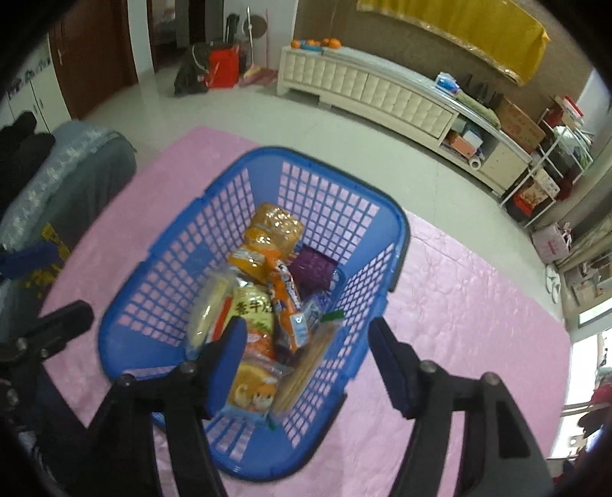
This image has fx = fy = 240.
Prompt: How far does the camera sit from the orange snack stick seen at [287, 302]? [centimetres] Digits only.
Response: 21.9

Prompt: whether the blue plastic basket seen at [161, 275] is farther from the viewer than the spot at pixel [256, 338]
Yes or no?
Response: No

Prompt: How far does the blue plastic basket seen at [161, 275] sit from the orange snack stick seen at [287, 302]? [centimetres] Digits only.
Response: 11.8

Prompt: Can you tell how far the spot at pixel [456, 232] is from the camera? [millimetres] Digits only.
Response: 953

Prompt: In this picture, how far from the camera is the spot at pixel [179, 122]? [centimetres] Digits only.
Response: 107.1

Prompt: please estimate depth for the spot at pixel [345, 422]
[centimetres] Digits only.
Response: 21.9

